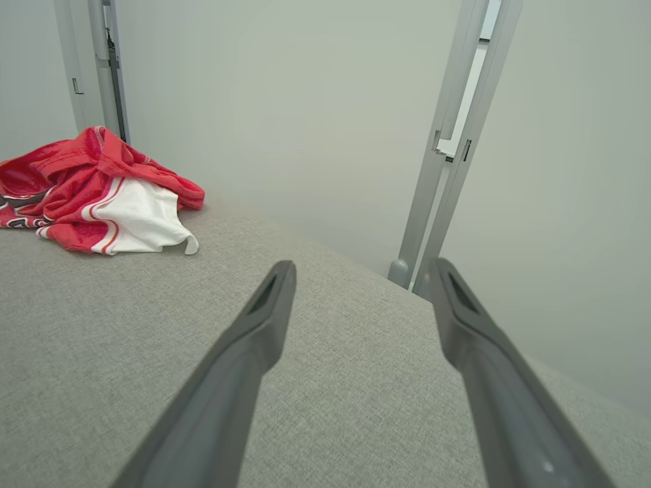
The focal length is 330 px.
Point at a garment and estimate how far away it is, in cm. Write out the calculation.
Pixel: (91, 193)
Opposite edges: (2, 162), (179, 217)
Apparent span = √((179 − 2)² + (217 − 162)²) = 185 px
Physical span ≈ 20.0 cm
Depth = focal length × physical span / apparent span = 330 × 20.0 / 185 = 35.7 cm
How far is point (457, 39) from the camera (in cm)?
50.5
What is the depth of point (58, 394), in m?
0.200
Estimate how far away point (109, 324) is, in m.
0.254
